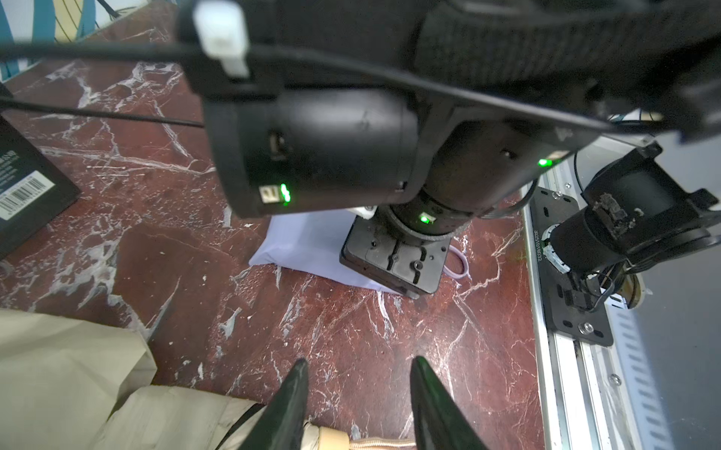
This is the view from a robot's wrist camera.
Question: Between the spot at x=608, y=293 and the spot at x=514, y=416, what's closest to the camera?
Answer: The spot at x=514, y=416.

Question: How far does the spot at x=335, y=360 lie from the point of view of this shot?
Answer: 23.3 centimetres.

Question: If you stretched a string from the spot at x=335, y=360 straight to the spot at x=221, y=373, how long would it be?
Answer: 9.7 centimetres.

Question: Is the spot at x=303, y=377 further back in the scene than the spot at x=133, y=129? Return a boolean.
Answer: False

